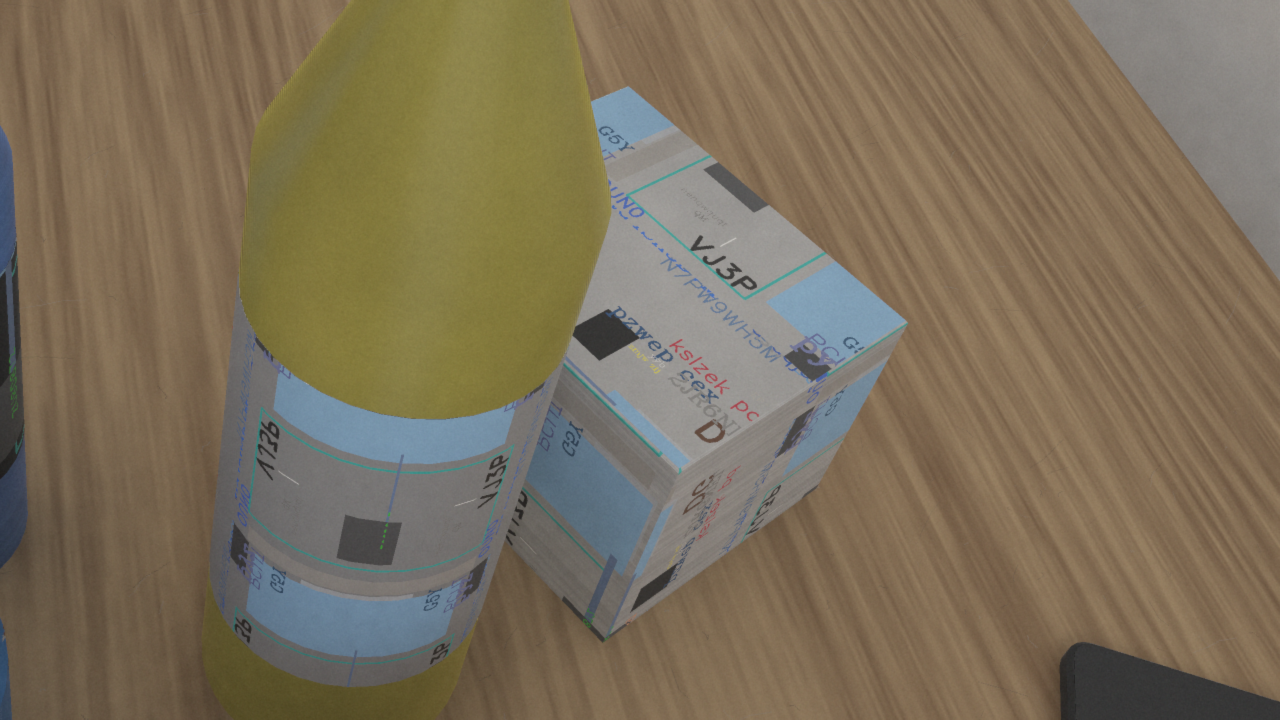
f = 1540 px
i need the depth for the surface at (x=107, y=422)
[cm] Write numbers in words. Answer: Forty-nine centimetres.
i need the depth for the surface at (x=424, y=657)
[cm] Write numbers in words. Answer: Forty centimetres.
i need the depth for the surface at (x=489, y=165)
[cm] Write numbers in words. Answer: Twenty-nine centimetres.
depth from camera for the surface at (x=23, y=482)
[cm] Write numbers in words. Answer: Forty-four centimetres.
